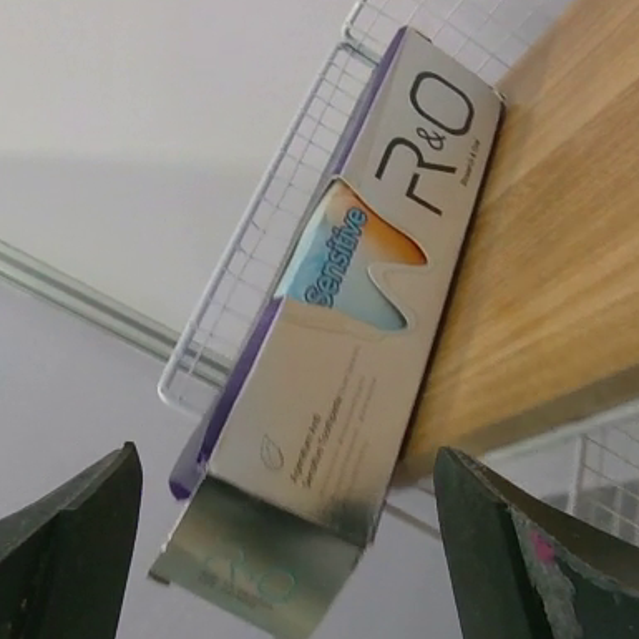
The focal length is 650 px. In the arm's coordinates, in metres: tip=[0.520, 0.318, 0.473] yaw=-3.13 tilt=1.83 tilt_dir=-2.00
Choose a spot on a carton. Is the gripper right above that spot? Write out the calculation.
Carton: at (282, 473)
Where the gripper would land: (415, 534)
Gap right in the picture ~ -0.009 m
Gap up in the picture ~ 0.014 m
Picture right, in the arm's axes = (cos(yaw), sin(yaw)) = (cos(-3.13), sin(-3.13)) = (-1.000, -0.012)
Picture up, in the arm's axes = (-sin(yaw), cos(yaw)) = (0.012, -1.000)
Move = gap right * picture right + gap up * picture up = -0.009 * (-1.000, -0.012) + 0.014 * (0.012, -1.000) = (0.009, -0.014) m
Goal = tip + move = (0.520, 0.318) + (0.009, -0.014) = (0.529, 0.304) m
Distance to move = sqrt(0.009**2 + (-0.014)**2) = 0.017 m
Lined up (within 0.02 m)? 0.017 < 0.02, so yes
